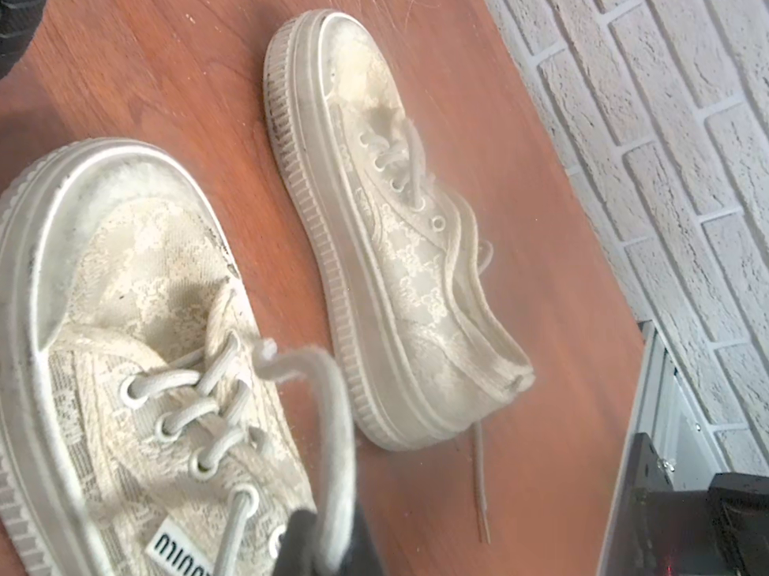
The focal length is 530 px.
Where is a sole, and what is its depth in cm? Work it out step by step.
Position in the image: (375, 364)
Opposite edges: (289, 21), (410, 449)
Apparent size = sqrt((410 - 289)^2 + (449 - 21)^2) = 445 px
Actual size: about 23.5 cm
Distance = focal length * actual size / apparent size = 530 * 23.5 / 445 = 28.0 cm
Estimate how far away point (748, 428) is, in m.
0.69
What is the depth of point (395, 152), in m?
0.31
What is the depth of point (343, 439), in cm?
10.0
